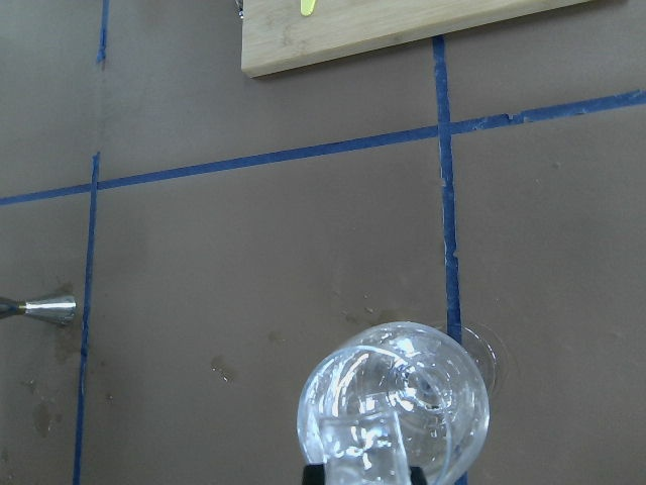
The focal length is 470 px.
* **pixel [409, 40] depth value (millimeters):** 400
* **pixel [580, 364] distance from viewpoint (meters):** 0.32
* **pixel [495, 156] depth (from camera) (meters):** 0.36
